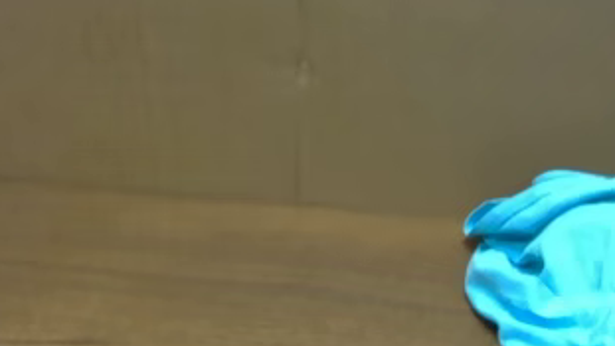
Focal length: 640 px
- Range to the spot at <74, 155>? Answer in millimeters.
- 669 millimeters
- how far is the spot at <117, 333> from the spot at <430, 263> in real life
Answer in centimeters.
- 25.7 centimeters
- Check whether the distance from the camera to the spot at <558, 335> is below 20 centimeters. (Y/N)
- N
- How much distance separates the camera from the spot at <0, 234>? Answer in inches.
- 22.5 inches
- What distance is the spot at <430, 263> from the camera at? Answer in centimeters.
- 53.6 centimeters
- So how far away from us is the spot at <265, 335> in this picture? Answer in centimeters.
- 43.4 centimeters
